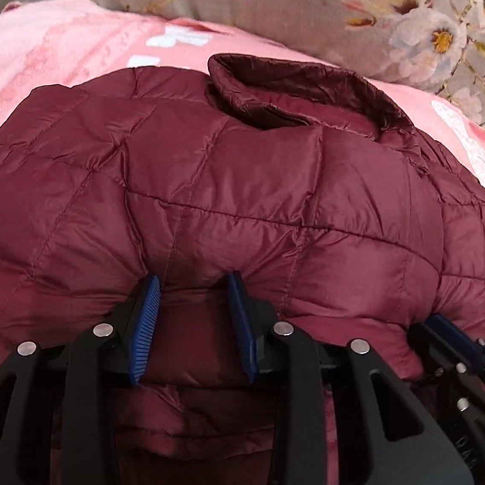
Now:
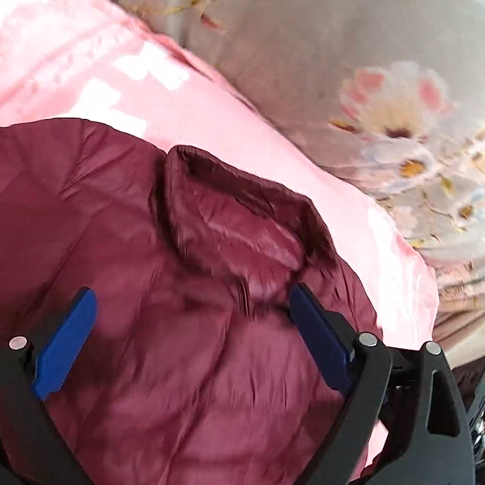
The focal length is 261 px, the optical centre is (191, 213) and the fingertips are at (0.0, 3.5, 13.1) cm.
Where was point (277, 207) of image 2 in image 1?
[329, 89]
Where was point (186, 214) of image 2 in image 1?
[240, 90]
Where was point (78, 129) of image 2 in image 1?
[130, 72]
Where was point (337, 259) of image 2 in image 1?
[410, 122]
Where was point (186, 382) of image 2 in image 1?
[284, 202]
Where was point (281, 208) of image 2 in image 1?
[333, 89]
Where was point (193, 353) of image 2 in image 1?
[284, 165]
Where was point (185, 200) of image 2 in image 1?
[234, 83]
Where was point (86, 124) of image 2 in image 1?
[136, 69]
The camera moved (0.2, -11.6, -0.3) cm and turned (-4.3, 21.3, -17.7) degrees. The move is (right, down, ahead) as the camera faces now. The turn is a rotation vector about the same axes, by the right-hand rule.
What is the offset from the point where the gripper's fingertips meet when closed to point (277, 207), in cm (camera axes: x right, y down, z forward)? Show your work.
Same point in image 1: (329, 89)
Lens distortion: too large to triangulate
Depth: about 28.4 cm
Right of the camera: about 9.7 cm
Down from the camera: about -0.6 cm
From the fingertips = (right, down, depth) - fingertips = (9.7, -0.6, 28.4) - (0.0, 3.5, 13.1) = (9.7, -4.1, 15.3) cm
Between the fingers? no
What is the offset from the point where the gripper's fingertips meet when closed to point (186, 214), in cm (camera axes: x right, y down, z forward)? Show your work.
Same point in image 1: (240, 90)
Lens distortion: significant, but it mostly cancels in the depth
Corrected for the turn = (240, 90) rotated by (4.3, -21.3, 17.7) degrees = (182, 75)
Parallax in y = 75 - 214 = -139 px
Pixels from centre = 75 - 213 = -138 px
Depth = (focal length * move down - pixels from centre * move ahead) / parallax = (261 * (-11.6) - (-138) * (-0.3)) / (-139) = (-3027.6 - 41.4) / (-139) = -3069 / (-139) = 22.1 cm
Right of the camera = (x - centre x) * depth / focal length = (186 - 191) * 22.1 / 261 = -0.4 cm
Down from the camera = (y - centre y) * depth / focal length = (214 - 213) * 22.1 / 261 = 0.1 cm
From the fingertips = (right, down, depth) - fingertips = (-0.4, 0.1, 22.1) - (0.0, 3.5, 13.1) = (-0.4, -3.4, 9.0) cm
Between the fingers? no
